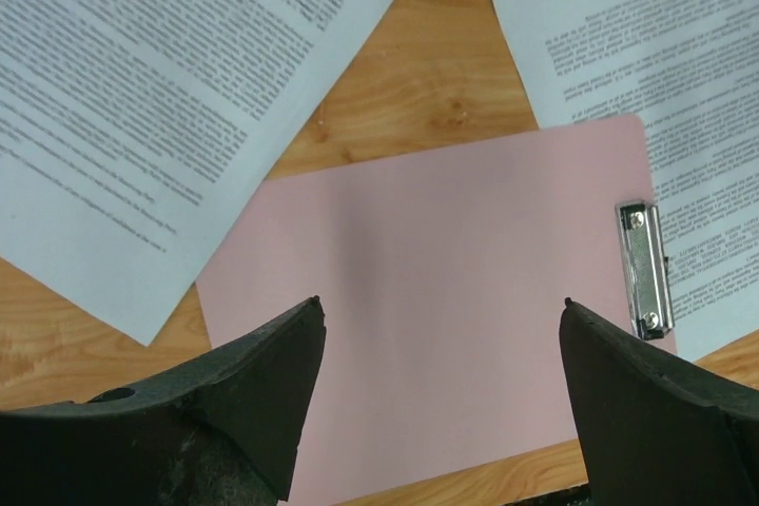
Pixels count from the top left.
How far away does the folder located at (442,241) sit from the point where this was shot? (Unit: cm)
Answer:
It's roughly 30.2 cm from the lens.
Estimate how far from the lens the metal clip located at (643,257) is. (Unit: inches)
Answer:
The metal clip located at (643,257) sits about 12.5 in away.
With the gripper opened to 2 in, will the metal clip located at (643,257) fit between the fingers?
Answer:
Yes
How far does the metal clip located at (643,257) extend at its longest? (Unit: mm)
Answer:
97 mm or so.
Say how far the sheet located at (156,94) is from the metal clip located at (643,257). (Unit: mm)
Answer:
They're about 330 mm apart.
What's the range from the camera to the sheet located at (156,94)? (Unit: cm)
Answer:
27.1 cm or so.
